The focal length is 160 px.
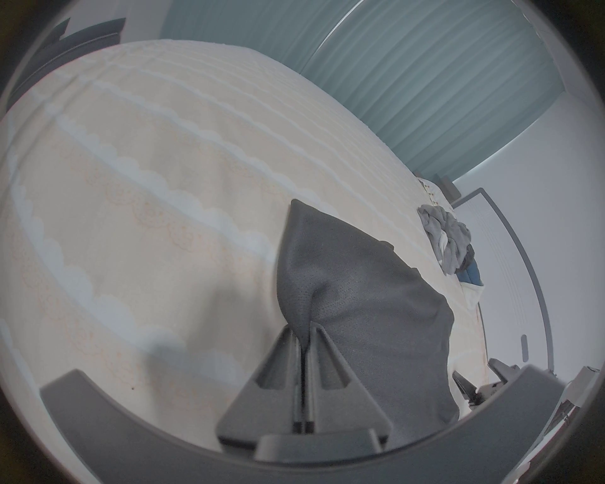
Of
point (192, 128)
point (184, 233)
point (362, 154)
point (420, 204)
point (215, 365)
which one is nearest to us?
point (215, 365)

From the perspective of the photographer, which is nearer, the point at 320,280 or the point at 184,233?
the point at 184,233

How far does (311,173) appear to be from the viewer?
0.598 ft

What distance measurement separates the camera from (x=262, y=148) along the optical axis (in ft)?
0.504

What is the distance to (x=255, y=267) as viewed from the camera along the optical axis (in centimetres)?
9.8

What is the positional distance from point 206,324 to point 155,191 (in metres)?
0.086

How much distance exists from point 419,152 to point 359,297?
5.524 ft

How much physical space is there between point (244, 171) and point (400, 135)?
156.4 centimetres

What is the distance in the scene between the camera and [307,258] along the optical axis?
0.391 ft

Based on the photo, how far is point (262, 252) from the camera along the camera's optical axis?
10.5 cm

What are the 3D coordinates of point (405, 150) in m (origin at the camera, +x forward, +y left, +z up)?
(1.189, -0.927, 0.827)

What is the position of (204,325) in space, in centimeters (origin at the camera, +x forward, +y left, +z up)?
(6.8, 4.8, -4.1)

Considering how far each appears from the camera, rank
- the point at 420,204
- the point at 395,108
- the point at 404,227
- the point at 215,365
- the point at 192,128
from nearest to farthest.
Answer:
1. the point at 215,365
2. the point at 192,128
3. the point at 404,227
4. the point at 420,204
5. the point at 395,108

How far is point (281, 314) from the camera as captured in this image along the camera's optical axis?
92mm

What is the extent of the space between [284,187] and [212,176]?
62 mm

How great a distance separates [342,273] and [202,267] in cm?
10.3

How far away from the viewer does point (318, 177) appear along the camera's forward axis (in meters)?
0.186

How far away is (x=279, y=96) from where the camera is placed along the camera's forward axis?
265 mm

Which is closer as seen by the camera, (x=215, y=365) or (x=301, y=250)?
(x=215, y=365)

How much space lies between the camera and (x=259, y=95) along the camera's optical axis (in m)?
0.220

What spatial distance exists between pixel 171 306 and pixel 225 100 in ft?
0.805

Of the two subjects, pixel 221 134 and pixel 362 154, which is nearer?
pixel 221 134

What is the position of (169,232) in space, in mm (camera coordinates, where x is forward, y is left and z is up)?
(77, 75, 6)
